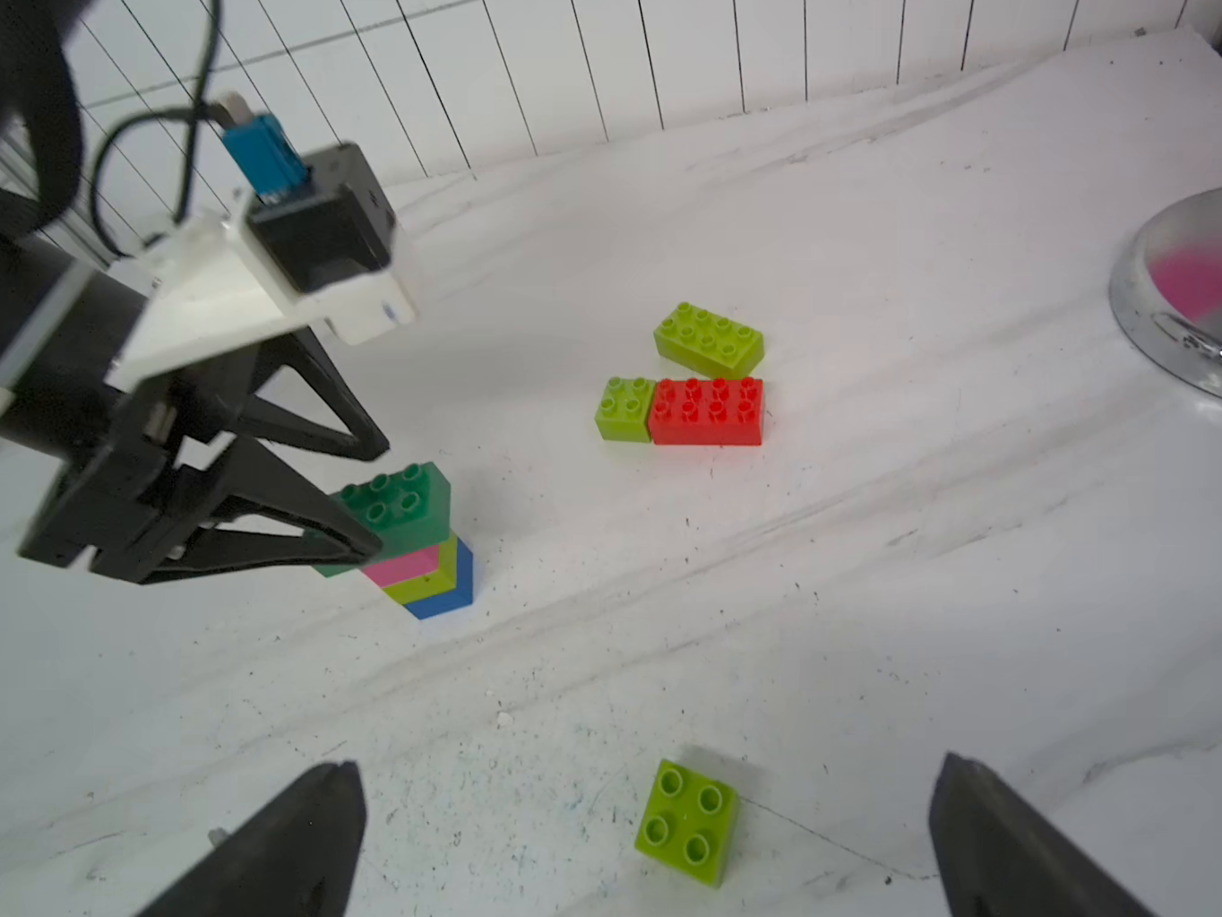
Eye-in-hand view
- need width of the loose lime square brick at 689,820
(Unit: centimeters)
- 3.4 cm
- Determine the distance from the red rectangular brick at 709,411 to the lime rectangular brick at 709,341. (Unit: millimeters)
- 58 mm
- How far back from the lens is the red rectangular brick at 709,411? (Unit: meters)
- 0.339 m
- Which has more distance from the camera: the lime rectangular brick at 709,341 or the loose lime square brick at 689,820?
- The lime rectangular brick
